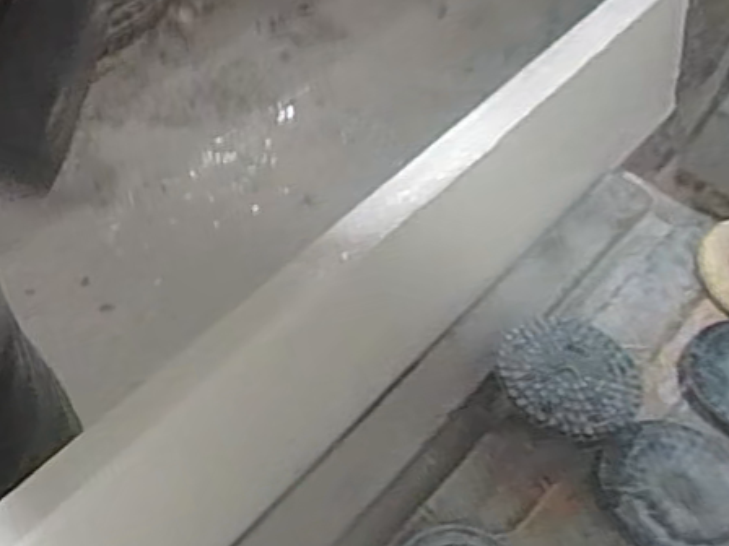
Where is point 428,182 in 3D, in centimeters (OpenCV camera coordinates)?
(3.2, -4.8, 53.0)

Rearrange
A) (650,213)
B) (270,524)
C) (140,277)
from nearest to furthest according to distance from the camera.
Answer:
(270,524), (650,213), (140,277)

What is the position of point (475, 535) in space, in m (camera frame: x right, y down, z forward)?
(0.055, 0.132, 0.481)

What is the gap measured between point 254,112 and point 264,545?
4.034ft

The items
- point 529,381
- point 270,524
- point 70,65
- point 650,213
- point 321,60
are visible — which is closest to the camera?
point 70,65

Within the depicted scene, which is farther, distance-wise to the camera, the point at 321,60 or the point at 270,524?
the point at 321,60

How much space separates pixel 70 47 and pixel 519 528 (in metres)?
0.36

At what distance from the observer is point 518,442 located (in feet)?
1.73

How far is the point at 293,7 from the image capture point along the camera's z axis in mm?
1770

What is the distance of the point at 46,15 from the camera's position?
25.4 centimetres

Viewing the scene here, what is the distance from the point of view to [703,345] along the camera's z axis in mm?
591

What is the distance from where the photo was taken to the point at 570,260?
640 mm

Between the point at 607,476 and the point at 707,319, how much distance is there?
15.4 cm

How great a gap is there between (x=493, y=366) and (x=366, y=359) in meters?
0.07

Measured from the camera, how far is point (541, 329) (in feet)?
1.84

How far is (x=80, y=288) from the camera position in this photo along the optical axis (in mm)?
1328

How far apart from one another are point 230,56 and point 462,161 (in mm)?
1233

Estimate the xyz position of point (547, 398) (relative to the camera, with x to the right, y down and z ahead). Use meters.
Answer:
(0.096, 0.069, 0.529)

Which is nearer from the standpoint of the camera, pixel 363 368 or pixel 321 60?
pixel 363 368

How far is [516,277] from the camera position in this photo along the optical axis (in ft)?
1.98

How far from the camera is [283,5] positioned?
176.4cm

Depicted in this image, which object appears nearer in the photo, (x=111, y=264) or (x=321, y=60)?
(x=111, y=264)

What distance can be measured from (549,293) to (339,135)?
103.0cm
